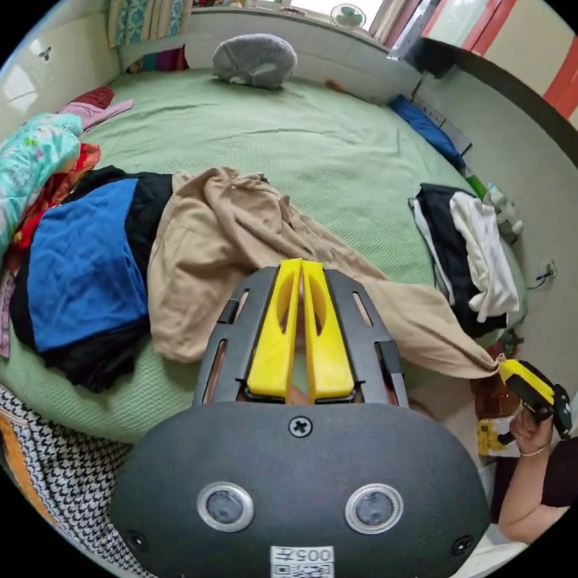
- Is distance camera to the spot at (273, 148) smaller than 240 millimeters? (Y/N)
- N.
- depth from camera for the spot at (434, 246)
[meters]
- Its depth is about 0.396 meters.
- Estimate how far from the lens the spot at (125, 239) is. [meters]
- It's about 0.229 meters away.
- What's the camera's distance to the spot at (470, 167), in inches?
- About 31.4 inches from the camera.
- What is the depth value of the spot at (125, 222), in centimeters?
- Its depth is about 24.1 centimeters.
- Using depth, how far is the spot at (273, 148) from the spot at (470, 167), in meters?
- About 1.296 meters, straight-line.
